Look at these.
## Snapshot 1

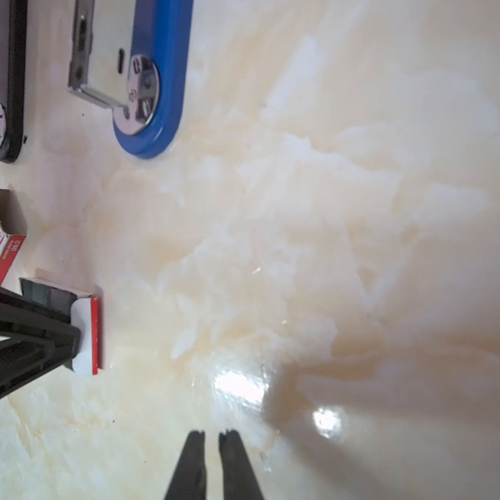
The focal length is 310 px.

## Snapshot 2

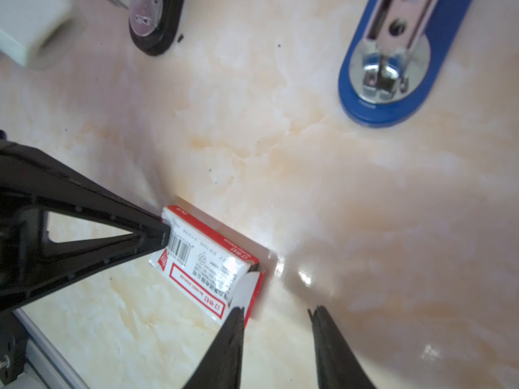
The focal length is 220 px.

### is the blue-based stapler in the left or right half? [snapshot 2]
right

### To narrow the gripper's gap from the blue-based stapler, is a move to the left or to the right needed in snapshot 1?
left

